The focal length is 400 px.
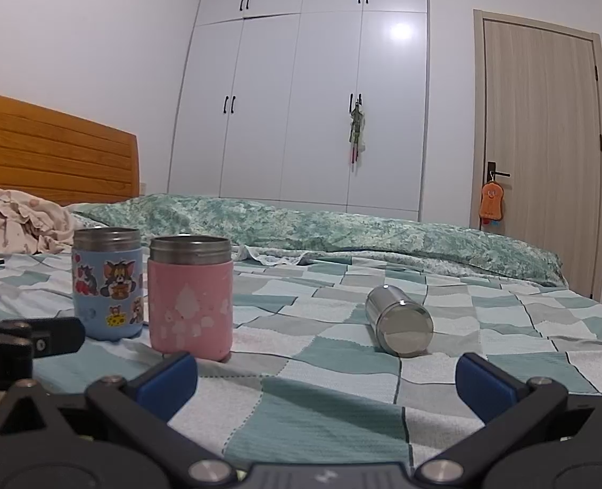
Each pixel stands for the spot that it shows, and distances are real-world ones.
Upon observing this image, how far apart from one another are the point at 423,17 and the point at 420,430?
8.753 ft

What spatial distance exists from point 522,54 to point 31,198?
2703mm

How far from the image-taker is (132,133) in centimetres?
229.1

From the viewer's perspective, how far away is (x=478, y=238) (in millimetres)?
1149

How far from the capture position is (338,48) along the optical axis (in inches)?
93.45

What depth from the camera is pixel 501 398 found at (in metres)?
0.09

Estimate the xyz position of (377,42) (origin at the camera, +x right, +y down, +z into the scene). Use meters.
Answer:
(0.471, -1.314, 2.303)

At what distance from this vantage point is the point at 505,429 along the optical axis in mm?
63

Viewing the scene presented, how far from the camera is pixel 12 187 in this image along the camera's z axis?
1.37m

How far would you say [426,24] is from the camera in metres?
2.21

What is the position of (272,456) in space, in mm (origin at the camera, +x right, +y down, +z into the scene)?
(-18, 119, 200)

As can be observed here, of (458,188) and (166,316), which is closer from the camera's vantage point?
(166,316)

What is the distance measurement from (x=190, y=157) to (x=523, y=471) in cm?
285.1

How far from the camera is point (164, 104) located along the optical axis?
2563 millimetres

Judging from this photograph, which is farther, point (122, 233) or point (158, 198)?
point (158, 198)

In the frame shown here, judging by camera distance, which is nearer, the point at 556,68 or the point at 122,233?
the point at 122,233

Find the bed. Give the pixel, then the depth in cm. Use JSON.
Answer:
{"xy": [337, 415], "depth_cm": 23.5}

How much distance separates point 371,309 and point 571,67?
2.52 meters
